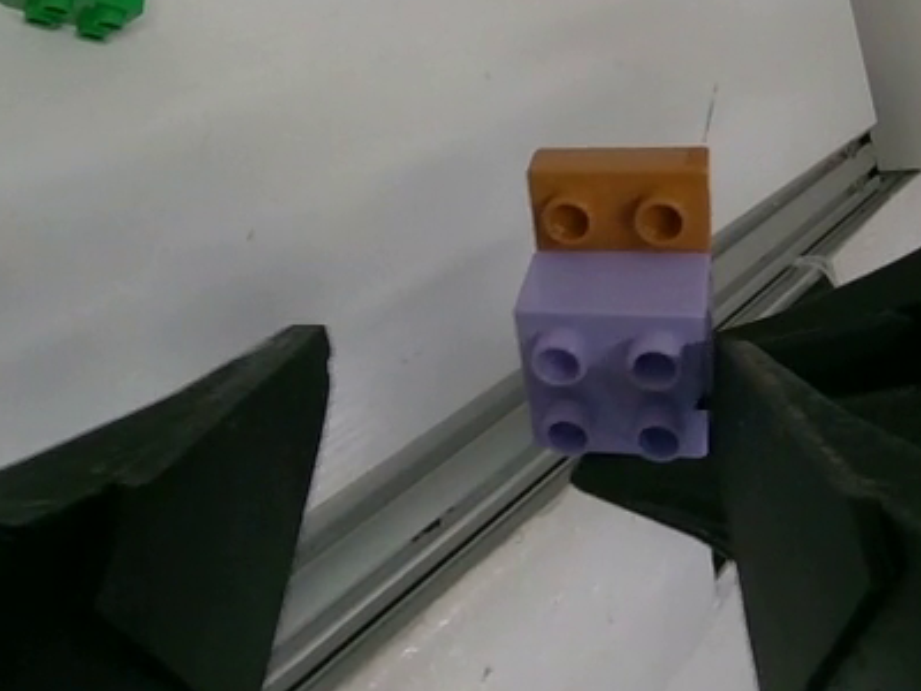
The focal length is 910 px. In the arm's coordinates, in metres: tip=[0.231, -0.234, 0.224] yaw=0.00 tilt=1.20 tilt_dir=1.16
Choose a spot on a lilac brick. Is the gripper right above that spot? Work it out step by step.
Lilac brick: pixel (613, 325)
Spot straight below the gripper: (69, 361)
Gap right in the picture ≈ 0.011 m
Gap up in the picture ≈ 0.004 m
Picture right, in the arm's axes = (cos(yaw), sin(yaw)) = (cos(0.00), sin(0.00)) = (1.000, 0.000)
Picture up, in the arm's axes = (-sin(yaw), cos(yaw)) = (0.000, 1.000)
Move = gap right × picture right + gap up × picture up = 0.011 × (1.000, 0.000) + 0.004 × (0.000, 1.000) = (0.011, 0.004) m
Target = tip + move = (0.231, -0.234) + (0.011, 0.004) = (0.242, -0.230) m
Length of the move = √(0.011² + 0.004²) = 0.012 m
Lined up (within 0.02 m)? 0.012 < 0.02, so yes
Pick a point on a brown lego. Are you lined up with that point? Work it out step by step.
Brown lego: pixel (599, 199)
Spot straight below the gripper: (69, 361)
Gap right in the picture ≈ 0.013 m
Gap up in the picture ≈ 0.027 m
Picture right, in the arm's axes = (cos(yaw), sin(yaw)) = (cos(0.00), sin(0.00)) = (1.000, 0.000)
Picture up, in the arm's axes = (-sin(yaw), cos(yaw)) = (0.000, 1.000)
Move = gap right × picture right + gap up × picture up = 0.013 × (1.000, 0.000) + 0.027 × (0.000, 1.000) = (0.013, 0.027) m
Target = tip + move = (0.231, -0.234) + (0.013, 0.027) = (0.244, -0.207) m
Length of the move = √(0.013² + 0.027²) = 0.030 m
Lined up (within 0.02 m)? 0.030 ≥ 0.02, so no
